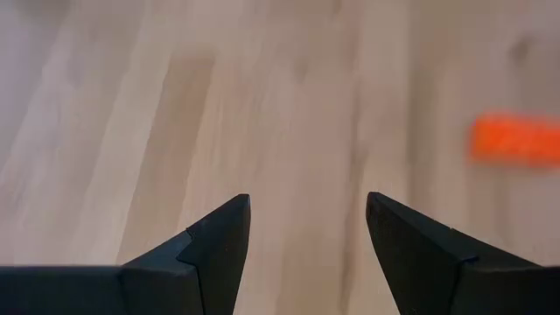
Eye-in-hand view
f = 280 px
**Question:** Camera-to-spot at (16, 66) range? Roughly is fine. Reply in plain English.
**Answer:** 30cm or so.

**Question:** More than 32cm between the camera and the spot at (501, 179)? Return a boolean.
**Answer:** false

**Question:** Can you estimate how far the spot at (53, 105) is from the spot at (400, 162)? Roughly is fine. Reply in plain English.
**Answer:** My estimate is 34cm.

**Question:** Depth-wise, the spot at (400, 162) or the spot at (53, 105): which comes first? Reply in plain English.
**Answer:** I'd say the spot at (400, 162).

